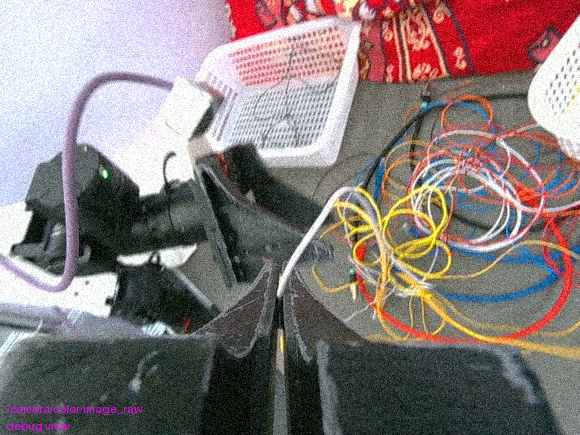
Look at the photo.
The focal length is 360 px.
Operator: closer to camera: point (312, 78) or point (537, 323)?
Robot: Point (537, 323).
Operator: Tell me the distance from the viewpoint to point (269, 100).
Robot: Its depth is about 735 mm.
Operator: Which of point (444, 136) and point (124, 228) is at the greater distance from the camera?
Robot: Point (444, 136) lies farther out.
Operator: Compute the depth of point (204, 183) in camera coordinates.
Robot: About 259 mm.
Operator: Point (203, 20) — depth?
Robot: About 755 mm.
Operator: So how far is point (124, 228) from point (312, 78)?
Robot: Roughly 503 mm in a straight line.
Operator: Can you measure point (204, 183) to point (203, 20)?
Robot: I'd say 651 mm.
